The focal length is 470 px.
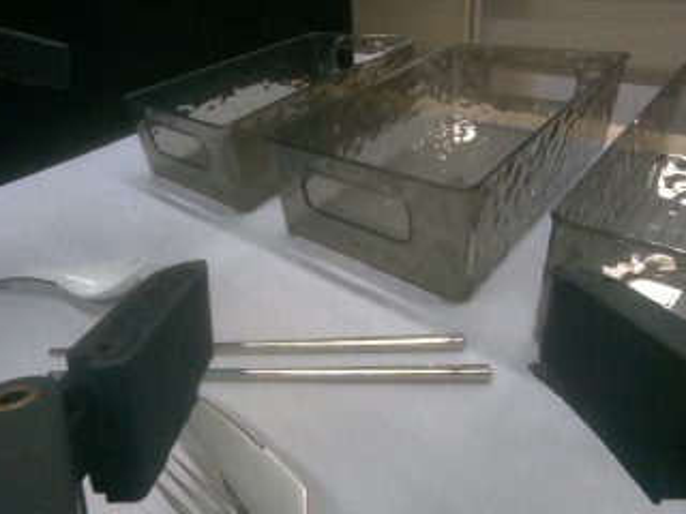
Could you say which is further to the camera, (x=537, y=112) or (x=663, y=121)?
(x=537, y=112)

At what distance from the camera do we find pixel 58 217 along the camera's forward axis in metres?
0.41

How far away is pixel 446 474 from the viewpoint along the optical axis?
0.19 metres

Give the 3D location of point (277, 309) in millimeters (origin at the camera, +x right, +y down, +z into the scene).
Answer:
(-40, 32, 286)

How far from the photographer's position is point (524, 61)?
0.43 metres

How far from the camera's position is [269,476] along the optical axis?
0.20 meters

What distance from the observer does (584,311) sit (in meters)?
0.08

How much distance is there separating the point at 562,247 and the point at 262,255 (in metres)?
0.20

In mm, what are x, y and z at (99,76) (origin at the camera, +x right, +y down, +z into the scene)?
(-324, -241, 609)

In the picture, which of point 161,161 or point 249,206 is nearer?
point 249,206

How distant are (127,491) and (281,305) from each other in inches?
8.65

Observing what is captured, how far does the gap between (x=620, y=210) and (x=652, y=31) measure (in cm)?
49.1

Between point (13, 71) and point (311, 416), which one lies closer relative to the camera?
point (311, 416)

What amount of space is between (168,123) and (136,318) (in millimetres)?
347

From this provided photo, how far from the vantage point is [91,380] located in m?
0.06

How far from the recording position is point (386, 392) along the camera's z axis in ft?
0.76

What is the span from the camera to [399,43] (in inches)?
19.67

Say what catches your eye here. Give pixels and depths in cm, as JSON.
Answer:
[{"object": "spoon", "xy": [84, 281], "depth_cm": 31.3}, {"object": "chopsticks", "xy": [341, 375], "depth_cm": 24.0}]
